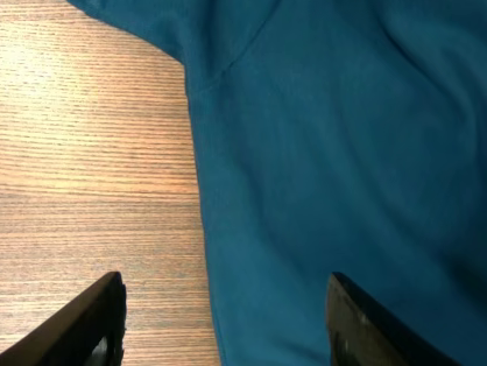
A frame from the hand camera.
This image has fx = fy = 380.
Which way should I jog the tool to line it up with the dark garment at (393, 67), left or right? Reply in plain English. To line up with the dark garment at (393, 67), the gripper must shift right.
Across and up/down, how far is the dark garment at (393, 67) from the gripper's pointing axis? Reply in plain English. To line the gripper up with the dark garment at (393, 67) in its own frame, it should move 9.6 centimeters right and 2.2 centimeters up.
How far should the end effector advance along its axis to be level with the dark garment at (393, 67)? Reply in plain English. The axial distance from the jaws to the dark garment at (393, 67) is 15.1 centimeters.
